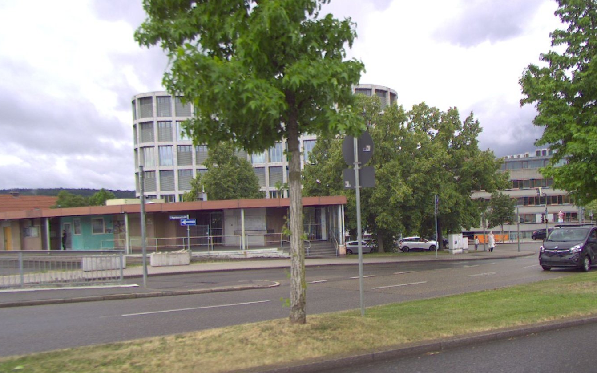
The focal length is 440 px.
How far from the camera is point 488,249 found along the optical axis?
31.9 m

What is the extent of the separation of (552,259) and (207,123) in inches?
770

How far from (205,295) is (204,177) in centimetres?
2806

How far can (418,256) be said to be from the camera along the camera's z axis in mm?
26793

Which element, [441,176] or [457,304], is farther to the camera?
[441,176]

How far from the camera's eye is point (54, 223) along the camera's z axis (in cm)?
3544

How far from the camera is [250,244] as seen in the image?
28.4 m

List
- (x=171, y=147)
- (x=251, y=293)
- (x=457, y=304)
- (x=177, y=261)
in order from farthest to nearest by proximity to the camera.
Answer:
(x=171, y=147), (x=177, y=261), (x=251, y=293), (x=457, y=304)

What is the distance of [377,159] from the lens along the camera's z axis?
30558 millimetres

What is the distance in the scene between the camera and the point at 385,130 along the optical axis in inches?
1205

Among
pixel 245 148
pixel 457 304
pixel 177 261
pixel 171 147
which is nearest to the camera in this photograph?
pixel 245 148

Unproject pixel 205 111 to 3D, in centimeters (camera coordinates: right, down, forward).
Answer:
(-104, -80, 501)

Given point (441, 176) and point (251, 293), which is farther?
point (441, 176)

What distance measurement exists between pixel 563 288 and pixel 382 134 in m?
23.5

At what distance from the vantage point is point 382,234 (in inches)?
1477

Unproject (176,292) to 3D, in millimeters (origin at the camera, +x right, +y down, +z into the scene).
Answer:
(-3398, 2849, 12192)

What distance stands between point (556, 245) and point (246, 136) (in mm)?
18798

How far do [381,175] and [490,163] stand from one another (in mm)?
9123

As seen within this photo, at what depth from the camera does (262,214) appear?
2954 centimetres

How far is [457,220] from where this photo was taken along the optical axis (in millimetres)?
34059

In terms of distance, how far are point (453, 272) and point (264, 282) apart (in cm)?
784

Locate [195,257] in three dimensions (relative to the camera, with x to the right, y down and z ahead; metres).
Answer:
(-5.54, 3.72, 23.61)

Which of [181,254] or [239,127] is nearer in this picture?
[239,127]
